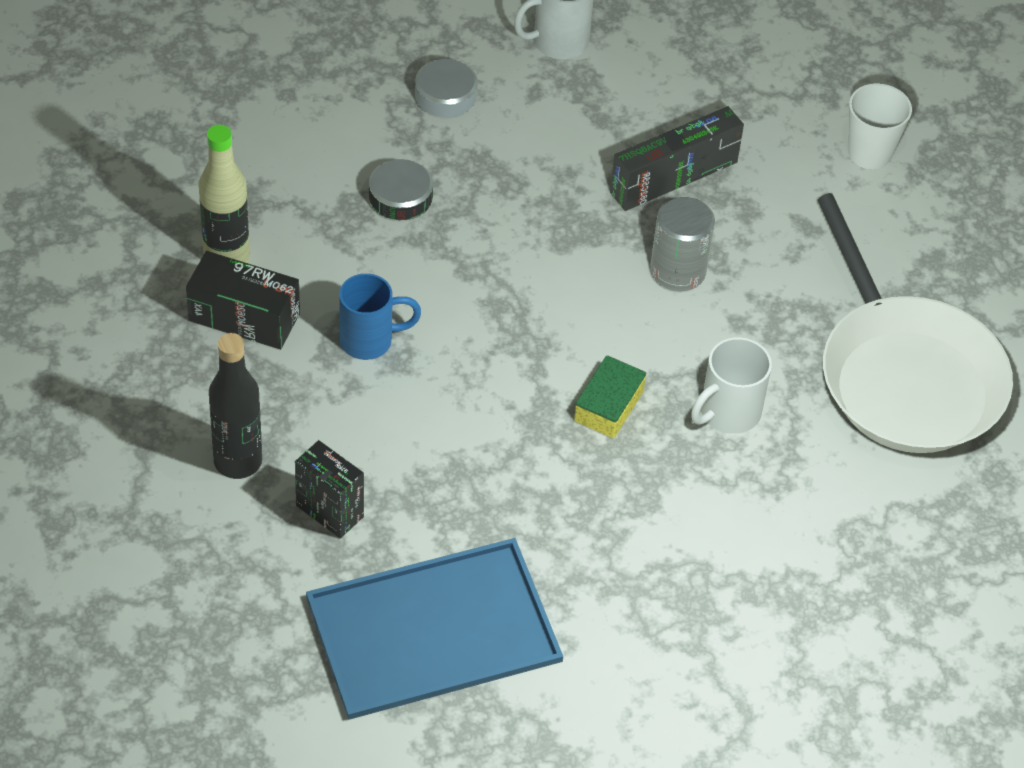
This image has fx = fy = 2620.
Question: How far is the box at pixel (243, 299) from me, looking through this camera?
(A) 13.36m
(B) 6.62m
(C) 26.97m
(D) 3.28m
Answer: D

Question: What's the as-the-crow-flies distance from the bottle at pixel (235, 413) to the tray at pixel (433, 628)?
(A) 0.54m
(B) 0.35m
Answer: B

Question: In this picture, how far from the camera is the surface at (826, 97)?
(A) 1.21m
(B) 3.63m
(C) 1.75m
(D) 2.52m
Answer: B

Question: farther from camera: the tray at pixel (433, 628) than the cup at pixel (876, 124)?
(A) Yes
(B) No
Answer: B

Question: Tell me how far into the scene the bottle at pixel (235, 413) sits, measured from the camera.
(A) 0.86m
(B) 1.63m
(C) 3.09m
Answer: C

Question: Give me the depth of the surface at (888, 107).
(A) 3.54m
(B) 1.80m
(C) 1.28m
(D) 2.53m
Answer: A

